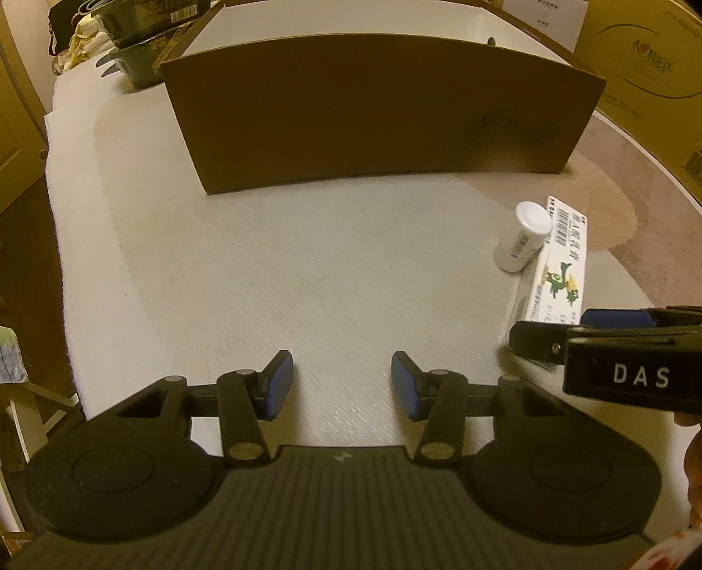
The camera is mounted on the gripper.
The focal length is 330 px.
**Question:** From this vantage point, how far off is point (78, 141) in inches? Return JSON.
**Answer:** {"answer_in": 12.5}

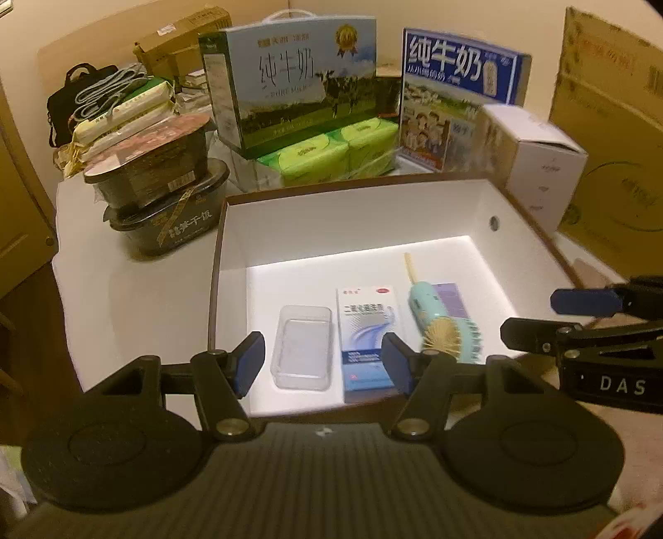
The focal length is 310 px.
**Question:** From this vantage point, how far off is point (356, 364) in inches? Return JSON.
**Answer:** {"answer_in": 10.7}

